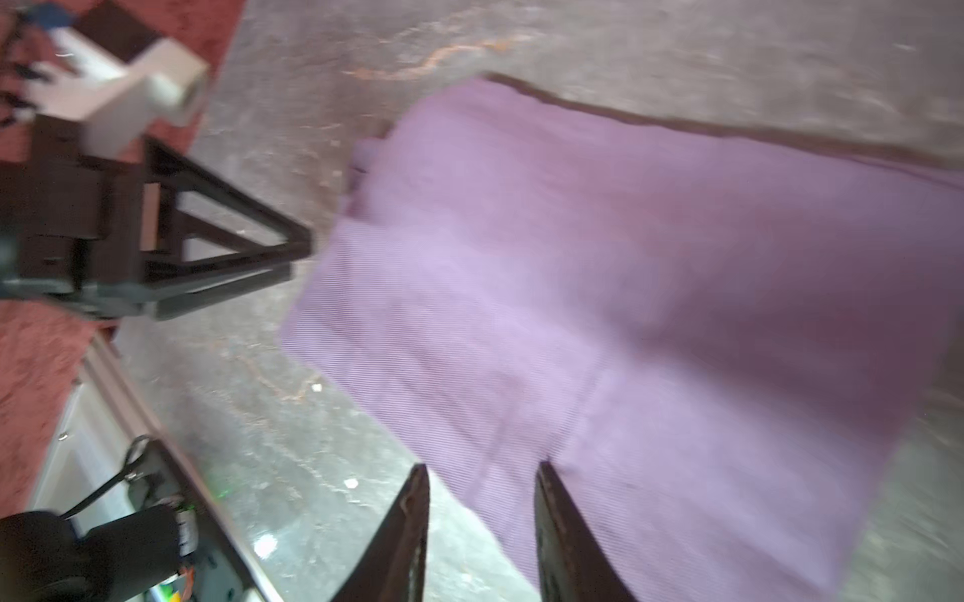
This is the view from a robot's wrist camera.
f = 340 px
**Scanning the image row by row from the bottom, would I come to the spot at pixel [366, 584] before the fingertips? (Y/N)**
Y

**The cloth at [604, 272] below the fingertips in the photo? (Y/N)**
N

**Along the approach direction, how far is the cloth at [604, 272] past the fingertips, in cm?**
11.6cm

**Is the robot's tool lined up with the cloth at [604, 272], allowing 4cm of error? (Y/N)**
N

